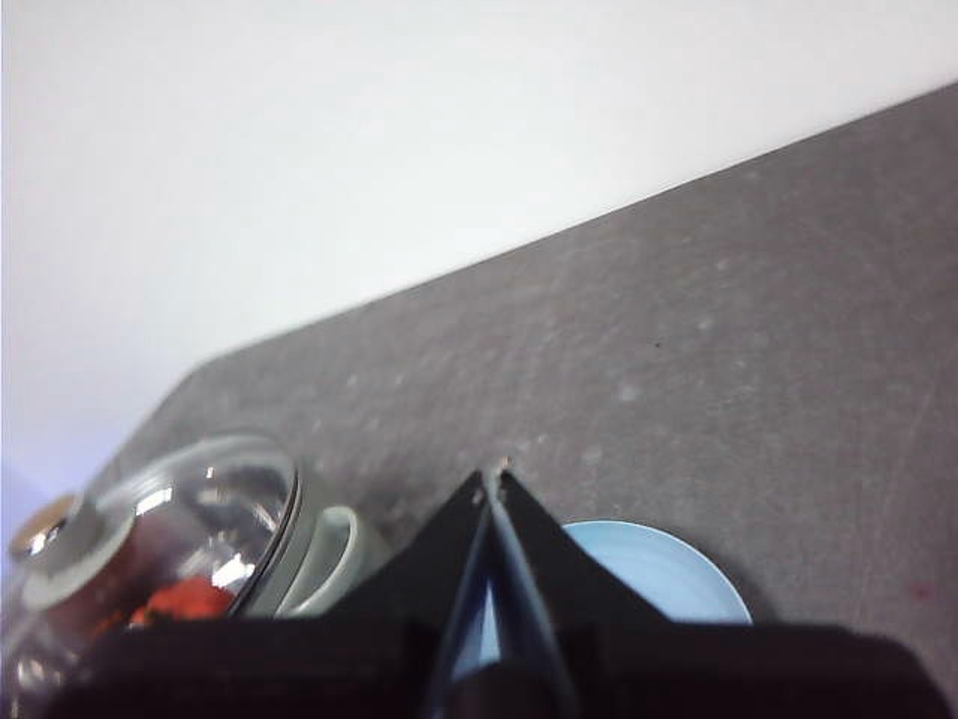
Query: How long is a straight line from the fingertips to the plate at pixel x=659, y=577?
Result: 10.7 inches
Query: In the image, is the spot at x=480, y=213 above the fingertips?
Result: yes
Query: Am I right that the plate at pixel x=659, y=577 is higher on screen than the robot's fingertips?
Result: no
